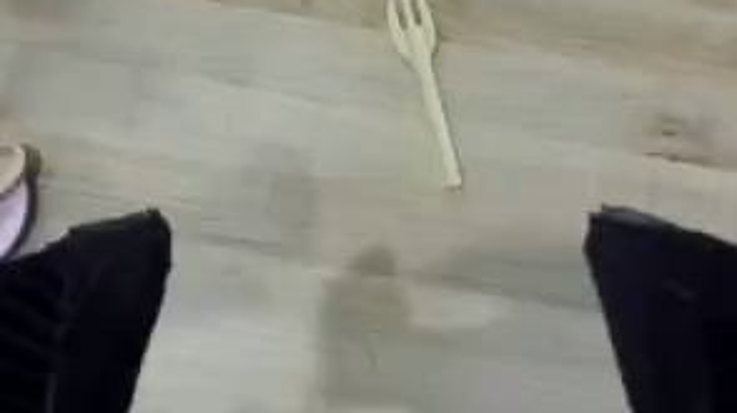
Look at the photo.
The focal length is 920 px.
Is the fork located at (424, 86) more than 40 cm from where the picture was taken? Yep.
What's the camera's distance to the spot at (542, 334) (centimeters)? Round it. 50 cm.
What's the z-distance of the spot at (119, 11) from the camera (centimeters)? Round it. 52 cm.
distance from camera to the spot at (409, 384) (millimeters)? 500 mm.
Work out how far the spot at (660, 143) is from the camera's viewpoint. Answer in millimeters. 512 mm.
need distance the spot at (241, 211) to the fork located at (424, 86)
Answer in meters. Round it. 0.12 m.
